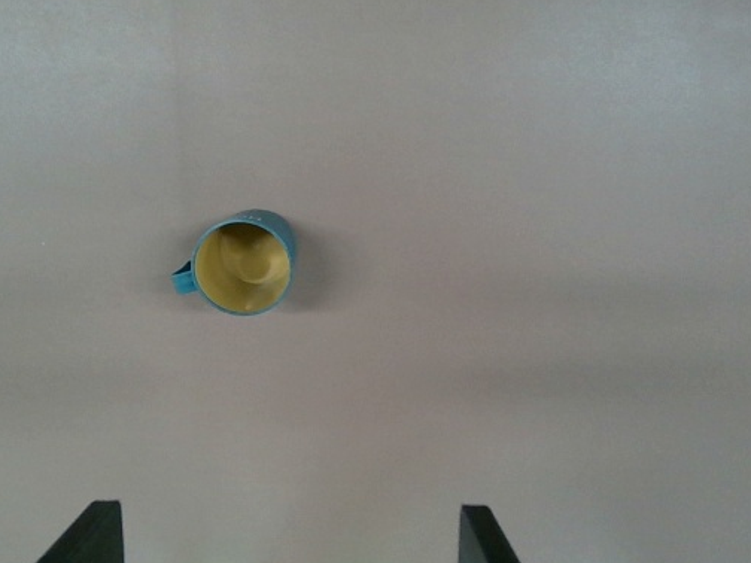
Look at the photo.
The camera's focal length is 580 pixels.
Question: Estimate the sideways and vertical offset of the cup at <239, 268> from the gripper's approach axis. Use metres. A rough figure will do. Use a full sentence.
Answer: To center the cup at <239, 268> on the tool axis, the gripper moves 0.08 metres left and 0.05 metres up.

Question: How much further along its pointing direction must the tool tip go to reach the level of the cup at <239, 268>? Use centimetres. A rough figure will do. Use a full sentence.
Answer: The fingertips would draw even with the cup at <239, 268> after a forward move of 41 centimetres.

